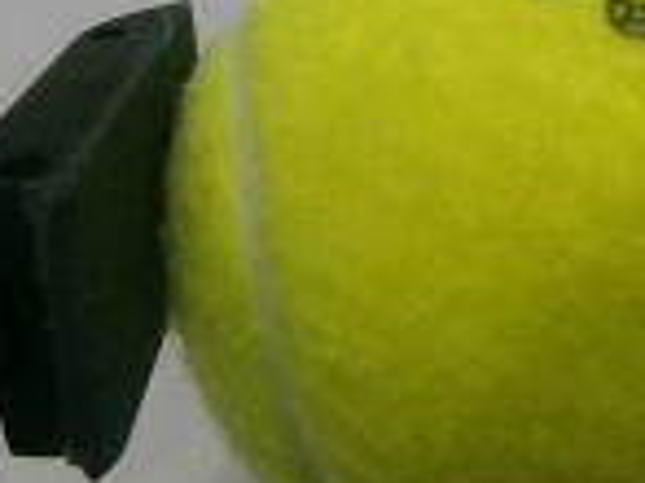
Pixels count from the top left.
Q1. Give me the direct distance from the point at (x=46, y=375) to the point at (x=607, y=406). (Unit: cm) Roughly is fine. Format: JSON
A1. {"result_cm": 4}

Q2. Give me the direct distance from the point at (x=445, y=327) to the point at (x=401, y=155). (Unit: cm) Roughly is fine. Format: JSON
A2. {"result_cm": 1}

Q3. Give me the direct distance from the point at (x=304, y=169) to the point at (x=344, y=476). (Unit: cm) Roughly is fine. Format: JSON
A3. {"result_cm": 2}

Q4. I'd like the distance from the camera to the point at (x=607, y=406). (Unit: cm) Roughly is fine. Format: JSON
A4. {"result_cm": 6}

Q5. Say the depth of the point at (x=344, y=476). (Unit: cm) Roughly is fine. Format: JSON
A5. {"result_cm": 7}

